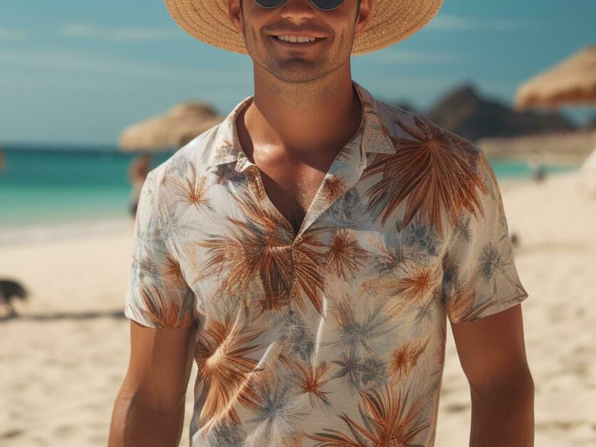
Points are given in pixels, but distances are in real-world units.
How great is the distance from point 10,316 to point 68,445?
4.32 m

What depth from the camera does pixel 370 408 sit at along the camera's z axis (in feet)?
4.43

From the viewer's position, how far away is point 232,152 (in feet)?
4.73

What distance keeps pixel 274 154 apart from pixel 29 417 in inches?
117

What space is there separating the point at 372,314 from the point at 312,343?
0.11 meters

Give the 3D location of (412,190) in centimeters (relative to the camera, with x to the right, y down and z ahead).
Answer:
(20, -6, 136)

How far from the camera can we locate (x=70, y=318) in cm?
715

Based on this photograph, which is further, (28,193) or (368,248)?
(28,193)

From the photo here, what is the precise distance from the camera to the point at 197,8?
185 centimetres

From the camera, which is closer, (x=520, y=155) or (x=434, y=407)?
(x=434, y=407)

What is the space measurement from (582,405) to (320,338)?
267 centimetres

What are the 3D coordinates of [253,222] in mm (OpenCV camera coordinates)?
(-79, -2, 1388)

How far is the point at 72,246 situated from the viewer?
1555cm

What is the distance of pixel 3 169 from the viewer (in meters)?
8.74

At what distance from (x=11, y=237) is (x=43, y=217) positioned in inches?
273

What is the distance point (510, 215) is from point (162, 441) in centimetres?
1447

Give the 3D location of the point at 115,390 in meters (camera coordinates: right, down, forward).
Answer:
(-1.00, 0.91, 4.33)

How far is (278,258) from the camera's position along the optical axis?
1.36 metres

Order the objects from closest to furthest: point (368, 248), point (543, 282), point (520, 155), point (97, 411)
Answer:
point (368, 248) < point (97, 411) < point (543, 282) < point (520, 155)

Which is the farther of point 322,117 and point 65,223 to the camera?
point 65,223

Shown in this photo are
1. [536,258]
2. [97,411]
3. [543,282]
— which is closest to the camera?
[97,411]

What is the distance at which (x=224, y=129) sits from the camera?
1.49 m

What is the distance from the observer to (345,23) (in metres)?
1.44
